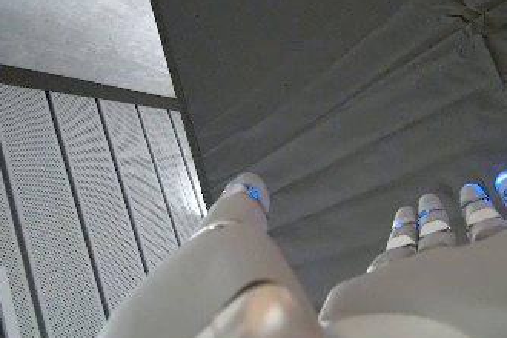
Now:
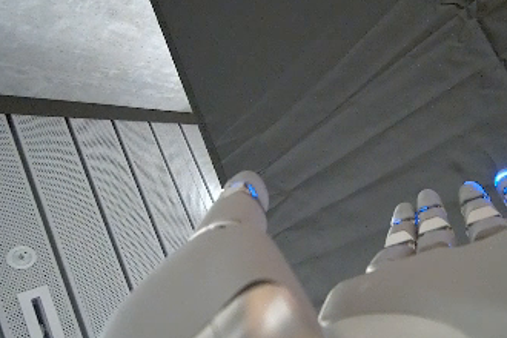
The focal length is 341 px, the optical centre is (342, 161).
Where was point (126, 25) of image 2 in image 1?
[118, 1]
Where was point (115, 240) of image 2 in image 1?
[85, 223]
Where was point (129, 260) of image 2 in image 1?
[98, 244]
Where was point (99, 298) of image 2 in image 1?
[60, 282]
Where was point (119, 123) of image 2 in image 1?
[103, 103]
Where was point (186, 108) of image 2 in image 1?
[174, 95]
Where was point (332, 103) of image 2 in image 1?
[323, 107]
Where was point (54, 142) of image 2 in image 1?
[30, 115]
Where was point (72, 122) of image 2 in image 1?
[53, 96]
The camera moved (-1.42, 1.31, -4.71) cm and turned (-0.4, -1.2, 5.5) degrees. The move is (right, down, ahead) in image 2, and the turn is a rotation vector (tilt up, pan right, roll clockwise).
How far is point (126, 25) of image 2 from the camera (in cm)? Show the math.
In image 1: (118, 1)
Lens distortion: small, but non-square pixels can throw off triangulation
Depth by eye ≈ 130.7 cm
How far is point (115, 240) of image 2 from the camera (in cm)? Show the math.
In image 1: (85, 223)
Lens distortion: small, but non-square pixels can throw off triangulation
Depth by eye ≈ 137.9 cm
